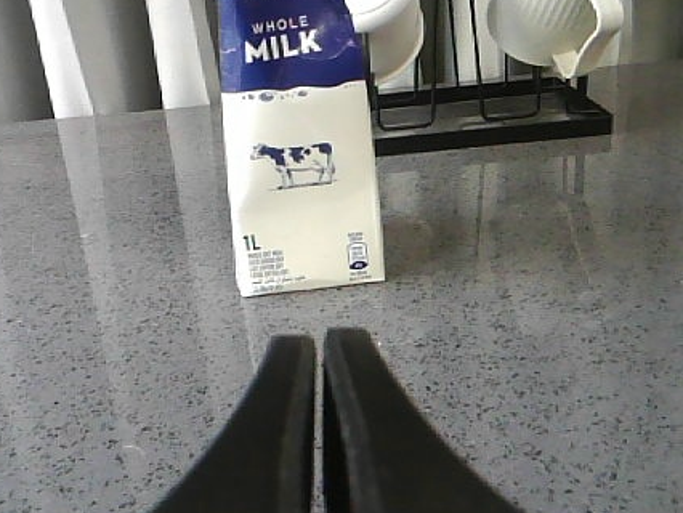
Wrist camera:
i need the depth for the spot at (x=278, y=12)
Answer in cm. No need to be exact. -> Roughly 34 cm.
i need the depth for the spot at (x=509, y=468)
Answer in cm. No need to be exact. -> Roughly 28 cm.
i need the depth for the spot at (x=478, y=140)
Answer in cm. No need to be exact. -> Roughly 58 cm.
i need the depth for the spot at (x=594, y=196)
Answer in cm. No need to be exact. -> Roughly 48 cm.
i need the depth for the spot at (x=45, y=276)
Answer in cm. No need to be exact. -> Roughly 45 cm.
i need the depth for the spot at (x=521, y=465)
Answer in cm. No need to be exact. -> Roughly 28 cm.
